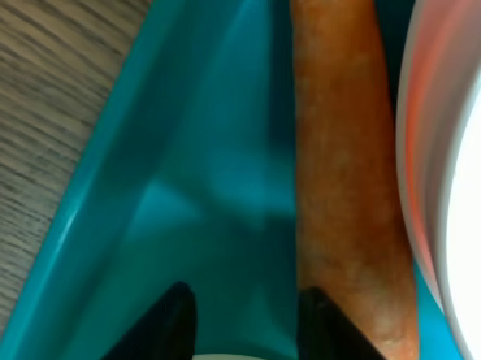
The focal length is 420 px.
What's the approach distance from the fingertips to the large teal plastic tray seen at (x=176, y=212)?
Roughly 0.025 m ahead of the tips.
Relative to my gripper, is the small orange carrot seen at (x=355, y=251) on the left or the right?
The small orange carrot seen at (x=355, y=251)? right.
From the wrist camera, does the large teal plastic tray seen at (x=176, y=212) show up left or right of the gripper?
It's left for the large teal plastic tray seen at (x=176, y=212).
